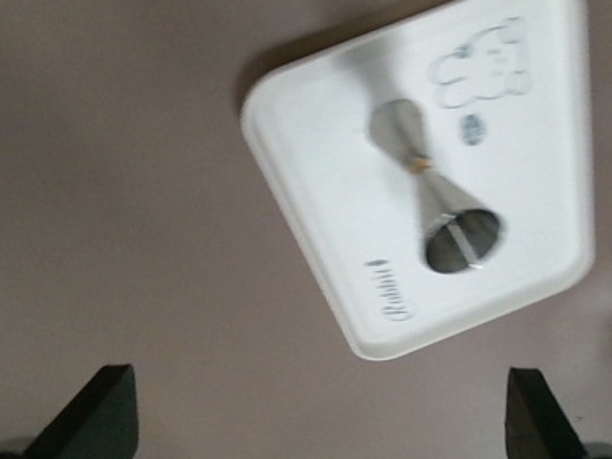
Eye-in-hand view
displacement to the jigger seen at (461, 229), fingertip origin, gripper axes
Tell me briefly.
It needs 6.3 cm to the right, 1.5 cm up and 16.8 cm forward.
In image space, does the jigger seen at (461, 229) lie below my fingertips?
No.
